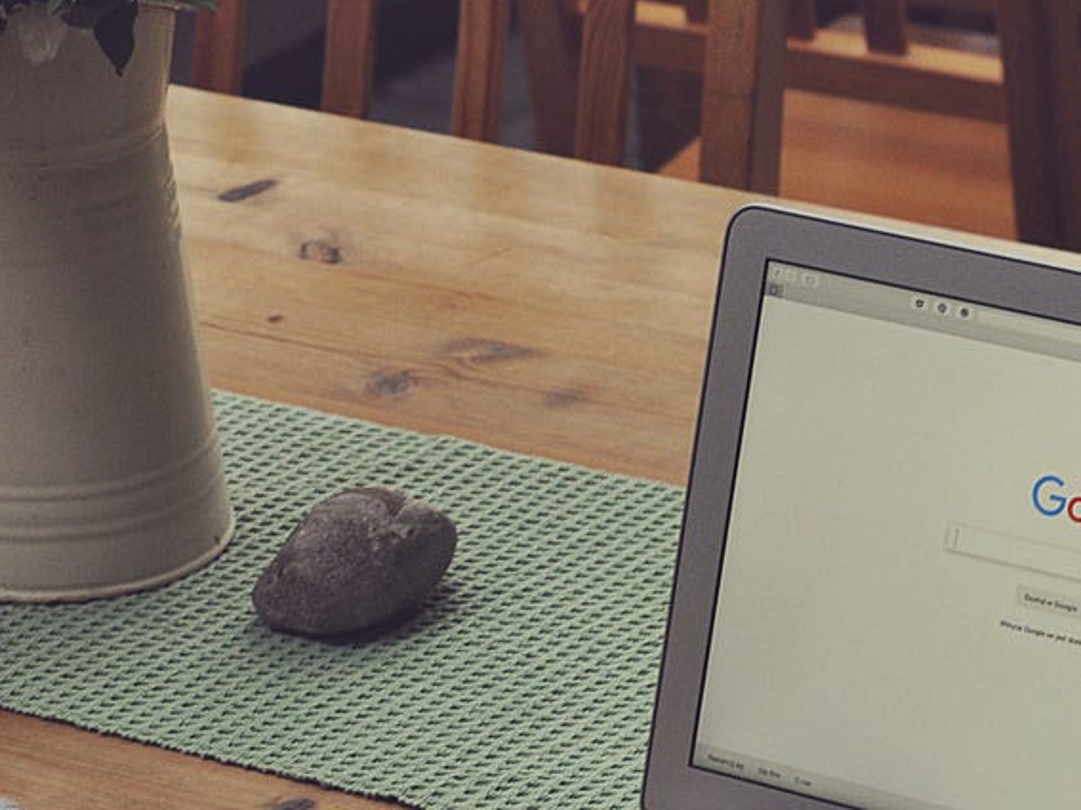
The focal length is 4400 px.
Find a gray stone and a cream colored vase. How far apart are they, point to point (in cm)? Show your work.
Gray stone: at (355, 565), depth ≈ 198.2 cm
Cream colored vase: at (48, 342), depth ≈ 197.9 cm
Gap in the image plane ≈ 17.1 cm
Depth gap = 198.2 - 197.9 = 0.3 cm
Straight-line distance = √(gap in the image plane² + depth gap²) = √(17.1² + 0.3²) = 17.1 cm
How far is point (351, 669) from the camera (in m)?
1.971
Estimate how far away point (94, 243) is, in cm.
197.5
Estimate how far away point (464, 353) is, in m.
2.284
